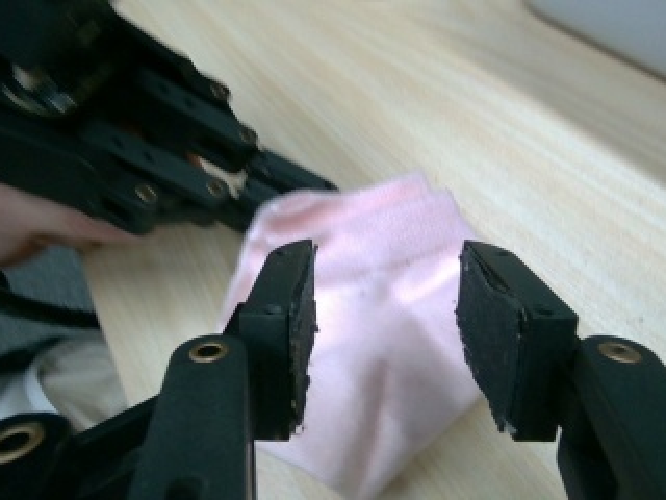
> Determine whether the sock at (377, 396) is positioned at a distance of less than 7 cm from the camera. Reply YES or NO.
NO.
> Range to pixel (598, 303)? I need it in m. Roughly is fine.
About 0.15 m.
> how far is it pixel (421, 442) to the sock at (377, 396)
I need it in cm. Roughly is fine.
About 2 cm.
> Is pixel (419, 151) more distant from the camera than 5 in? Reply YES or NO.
YES.
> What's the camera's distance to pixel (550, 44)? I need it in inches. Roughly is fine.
About 8 in.
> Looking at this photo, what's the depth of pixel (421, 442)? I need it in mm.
About 140 mm.
